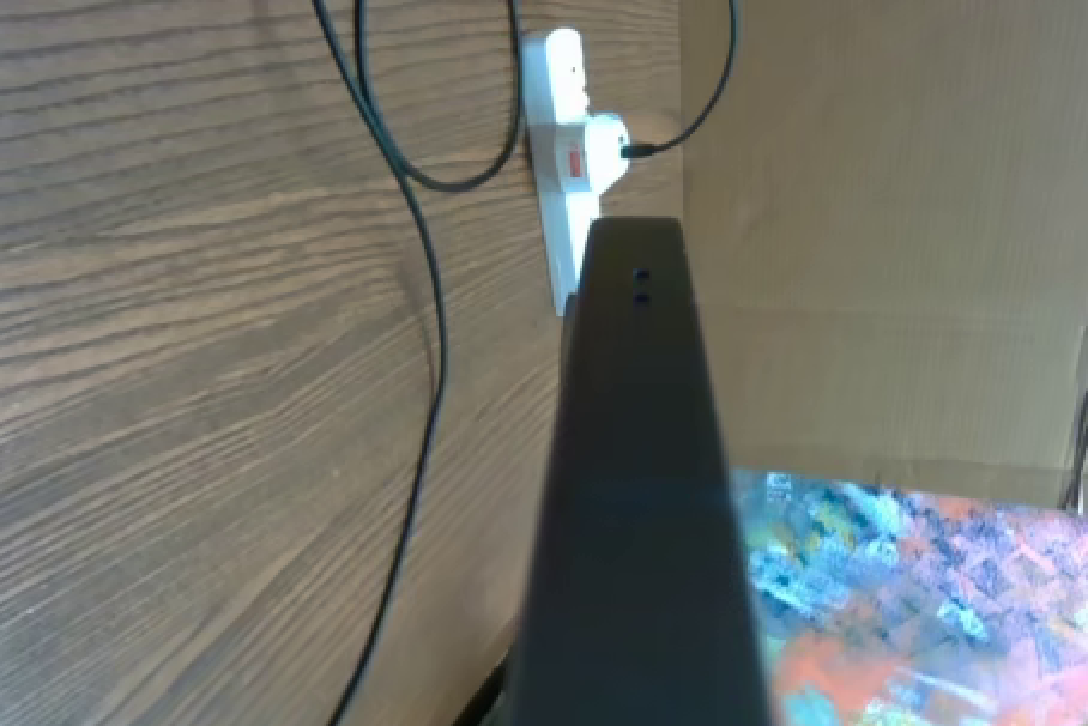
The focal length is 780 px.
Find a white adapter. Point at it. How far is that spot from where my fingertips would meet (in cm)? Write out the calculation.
Where the fingertips would meet: pixel (569, 708), depth: about 9.5 cm
White adapter: pixel (578, 140), depth: about 52.9 cm
Forward = object depth - fingertip depth = 52.9 - 9.5 = 43.4 cm
Right of the fingertips: about 0.2 cm
Down from the fingertips: about -23.3 cm
Total distance = sqrt(forward^2 + right^2 + down^2) = sqrt(43.4^2 + 0.2^2 + (-23.3)^2) = 49.3 cm
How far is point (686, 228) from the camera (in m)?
0.909
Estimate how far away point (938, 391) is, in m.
0.863
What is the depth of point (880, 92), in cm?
77.7
